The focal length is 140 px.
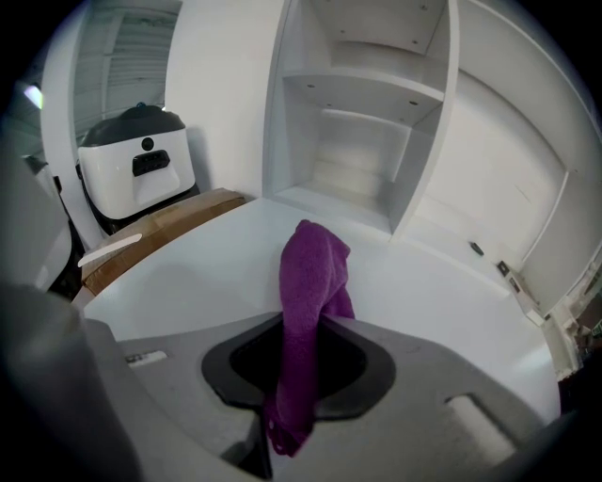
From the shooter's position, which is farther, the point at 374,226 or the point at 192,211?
the point at 192,211

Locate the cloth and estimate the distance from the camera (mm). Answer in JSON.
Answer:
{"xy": [308, 311], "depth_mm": 92}

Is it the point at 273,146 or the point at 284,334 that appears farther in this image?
the point at 273,146

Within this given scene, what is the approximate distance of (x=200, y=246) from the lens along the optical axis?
164 millimetres

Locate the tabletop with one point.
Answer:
(443,301)

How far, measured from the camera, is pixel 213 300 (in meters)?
0.11

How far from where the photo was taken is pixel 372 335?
0.214 ft

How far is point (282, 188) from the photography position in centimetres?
32.0

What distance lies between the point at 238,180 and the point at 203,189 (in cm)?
37.1

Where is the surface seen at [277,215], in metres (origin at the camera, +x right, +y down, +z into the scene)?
(-0.048, -0.049, 0.252)

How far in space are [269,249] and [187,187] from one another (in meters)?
0.69

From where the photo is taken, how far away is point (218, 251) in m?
0.16

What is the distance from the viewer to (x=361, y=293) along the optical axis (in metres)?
0.15

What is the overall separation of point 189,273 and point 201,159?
0.89m

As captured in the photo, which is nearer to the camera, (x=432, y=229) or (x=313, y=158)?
(x=432, y=229)

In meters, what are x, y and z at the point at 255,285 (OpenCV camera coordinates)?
(-0.049, 0.044, 0.136)

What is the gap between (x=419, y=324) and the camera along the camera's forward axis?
0.12 metres

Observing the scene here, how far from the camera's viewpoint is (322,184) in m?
0.42

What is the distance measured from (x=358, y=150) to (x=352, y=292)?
40.5cm
